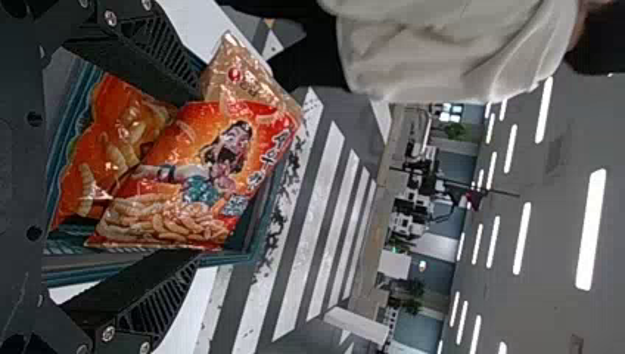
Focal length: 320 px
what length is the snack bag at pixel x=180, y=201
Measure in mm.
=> 215 millimeters
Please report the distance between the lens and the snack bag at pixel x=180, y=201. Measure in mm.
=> 320 millimeters
